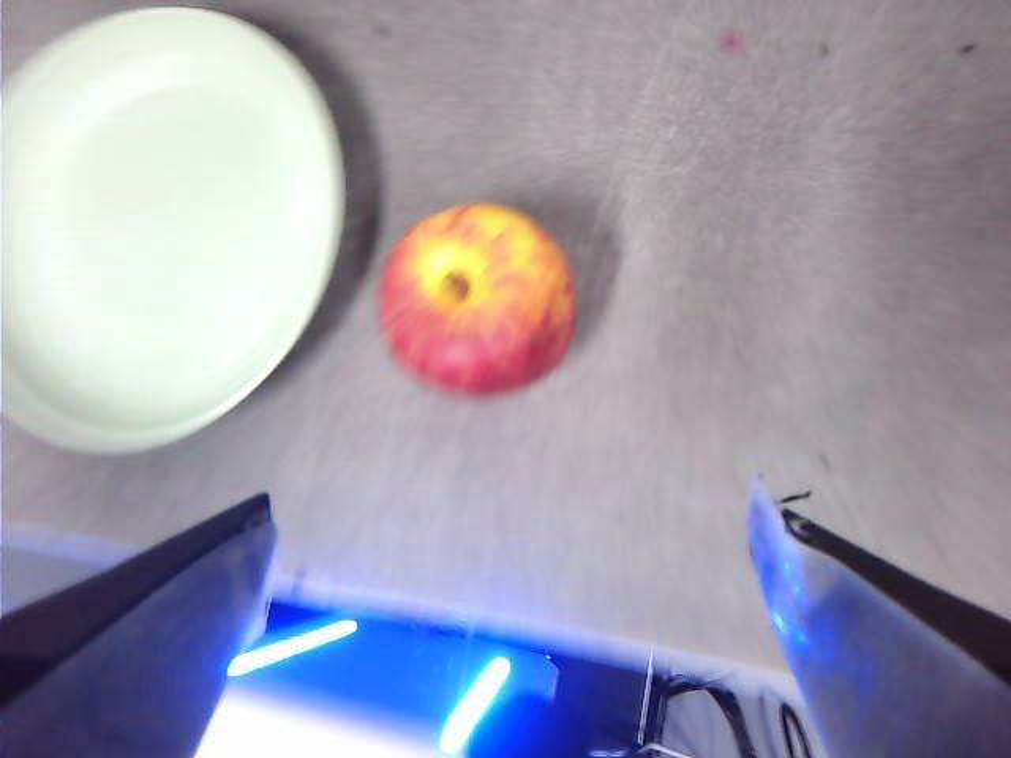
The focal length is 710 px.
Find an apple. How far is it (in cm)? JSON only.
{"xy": [477, 296], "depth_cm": 25.1}
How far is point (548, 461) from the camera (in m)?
0.30
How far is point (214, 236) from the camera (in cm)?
34.1
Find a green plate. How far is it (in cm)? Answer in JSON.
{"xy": [152, 221], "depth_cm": 35.2}
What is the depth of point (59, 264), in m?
0.35
